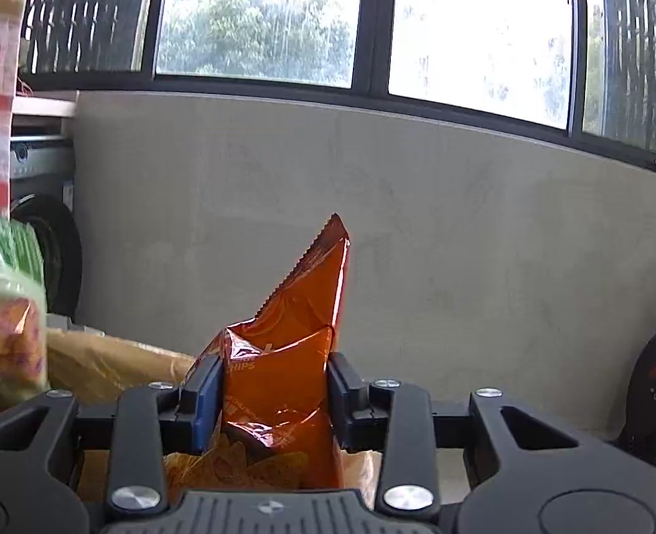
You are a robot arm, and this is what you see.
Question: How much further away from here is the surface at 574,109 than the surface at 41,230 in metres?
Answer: 0.28 meters

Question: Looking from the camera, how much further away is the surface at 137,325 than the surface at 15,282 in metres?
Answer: 1.21 meters

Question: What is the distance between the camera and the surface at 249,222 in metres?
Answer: 1.35 meters

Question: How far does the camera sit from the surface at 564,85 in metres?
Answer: 1.38 meters

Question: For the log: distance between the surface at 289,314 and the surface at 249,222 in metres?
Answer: 1.23 meters

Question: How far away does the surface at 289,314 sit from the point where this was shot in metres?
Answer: 0.15 meters

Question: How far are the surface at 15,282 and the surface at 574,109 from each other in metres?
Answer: 1.64 meters

